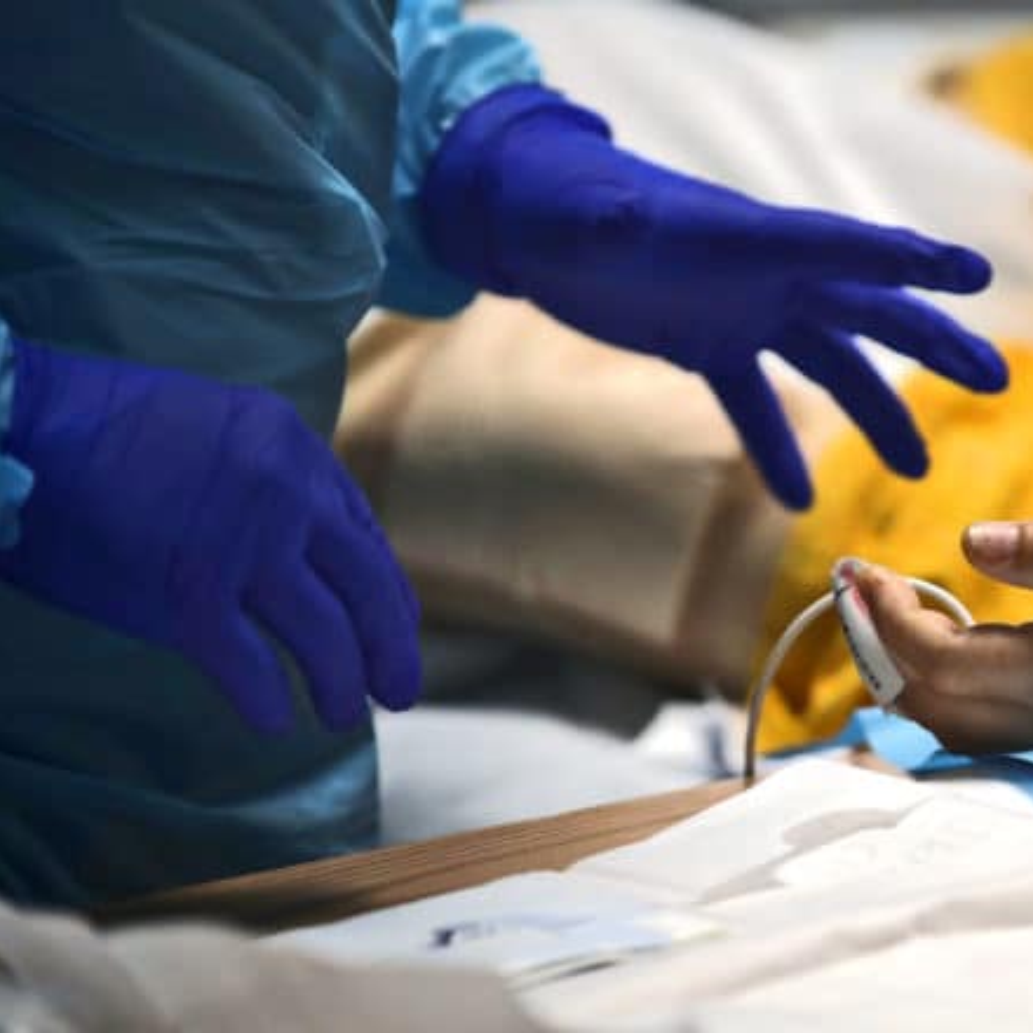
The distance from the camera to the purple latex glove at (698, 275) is 94.5 centimeters.
